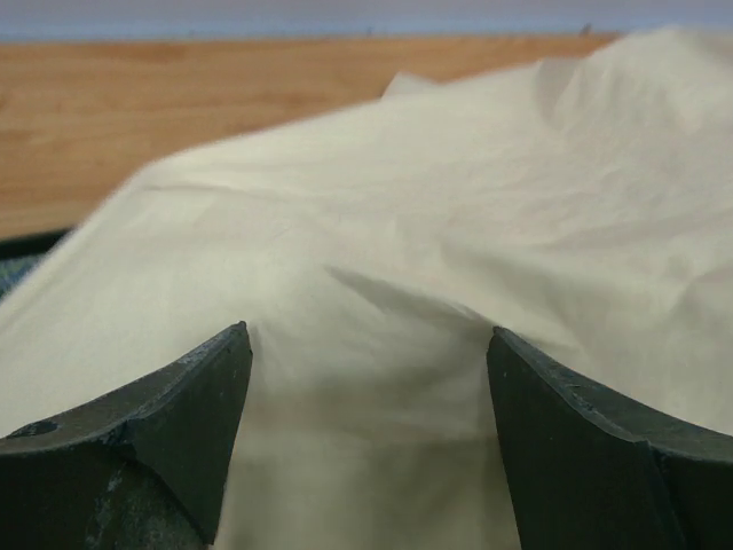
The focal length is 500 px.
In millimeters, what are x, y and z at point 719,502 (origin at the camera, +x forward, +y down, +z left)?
(51, 24, -37)

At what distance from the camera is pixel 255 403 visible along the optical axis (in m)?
0.166

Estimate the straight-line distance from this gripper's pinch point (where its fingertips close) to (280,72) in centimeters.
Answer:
53.7

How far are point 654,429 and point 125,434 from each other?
83 mm

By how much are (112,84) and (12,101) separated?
0.107 m

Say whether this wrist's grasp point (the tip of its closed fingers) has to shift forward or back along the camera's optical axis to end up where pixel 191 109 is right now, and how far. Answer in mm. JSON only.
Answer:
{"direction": "forward", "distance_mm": 424}

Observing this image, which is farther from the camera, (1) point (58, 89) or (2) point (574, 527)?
(1) point (58, 89)

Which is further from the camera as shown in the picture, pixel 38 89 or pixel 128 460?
pixel 38 89

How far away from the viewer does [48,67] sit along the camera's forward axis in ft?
1.875

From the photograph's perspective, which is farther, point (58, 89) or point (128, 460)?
point (58, 89)

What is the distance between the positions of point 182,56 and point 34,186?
22.5 cm

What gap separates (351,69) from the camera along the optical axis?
0.618 meters

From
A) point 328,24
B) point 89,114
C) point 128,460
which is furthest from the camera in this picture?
point 328,24

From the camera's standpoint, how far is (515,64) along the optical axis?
65.1cm

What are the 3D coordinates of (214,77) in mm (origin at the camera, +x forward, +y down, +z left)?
(592, -235, 181)

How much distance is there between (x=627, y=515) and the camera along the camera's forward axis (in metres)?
0.068

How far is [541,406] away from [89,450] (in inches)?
3.27

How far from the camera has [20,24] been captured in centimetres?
57.8

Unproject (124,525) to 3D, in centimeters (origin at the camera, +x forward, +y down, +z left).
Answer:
(7.4, 3.8, 3.6)

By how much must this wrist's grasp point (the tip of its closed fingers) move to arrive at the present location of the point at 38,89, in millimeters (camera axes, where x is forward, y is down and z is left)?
(411, -228, 371)

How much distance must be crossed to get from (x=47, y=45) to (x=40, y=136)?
0.420 ft

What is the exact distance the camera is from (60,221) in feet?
1.673

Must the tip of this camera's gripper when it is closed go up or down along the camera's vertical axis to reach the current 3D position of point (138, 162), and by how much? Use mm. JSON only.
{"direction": "up", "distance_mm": 142}

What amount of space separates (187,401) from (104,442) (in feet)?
0.094

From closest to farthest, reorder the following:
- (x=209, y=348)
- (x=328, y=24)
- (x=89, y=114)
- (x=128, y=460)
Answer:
(x=128, y=460) < (x=209, y=348) < (x=89, y=114) < (x=328, y=24)

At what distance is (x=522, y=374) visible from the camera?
116mm

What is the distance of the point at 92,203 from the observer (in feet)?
1.709
